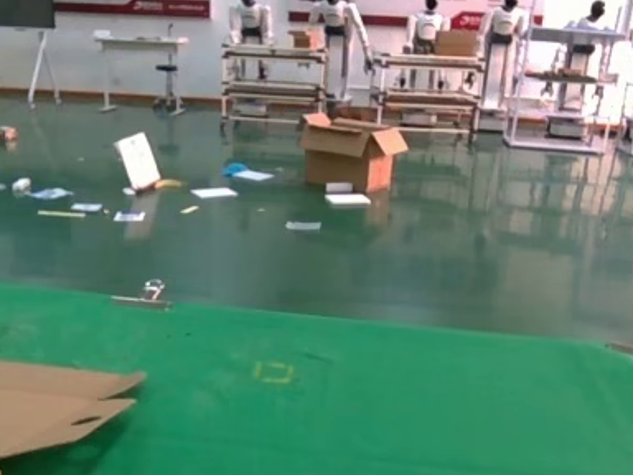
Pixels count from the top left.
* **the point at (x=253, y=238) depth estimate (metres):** 3.5
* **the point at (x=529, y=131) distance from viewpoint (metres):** 5.8
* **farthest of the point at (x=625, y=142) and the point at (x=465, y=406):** point at (x=625, y=142)
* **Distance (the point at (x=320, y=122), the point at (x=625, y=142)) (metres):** 2.9
